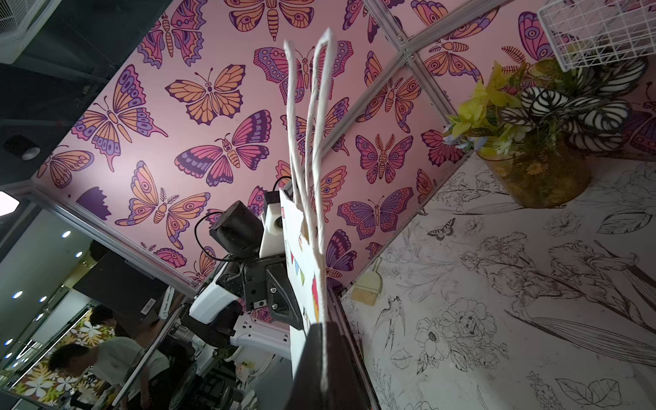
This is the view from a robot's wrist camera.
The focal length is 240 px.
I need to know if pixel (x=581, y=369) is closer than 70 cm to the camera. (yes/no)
Yes
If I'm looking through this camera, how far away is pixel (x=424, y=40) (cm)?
65.4
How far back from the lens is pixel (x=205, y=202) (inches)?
29.7
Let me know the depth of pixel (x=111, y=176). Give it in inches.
26.8
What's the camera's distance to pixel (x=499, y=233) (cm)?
58.3
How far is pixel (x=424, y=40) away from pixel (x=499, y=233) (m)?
0.514
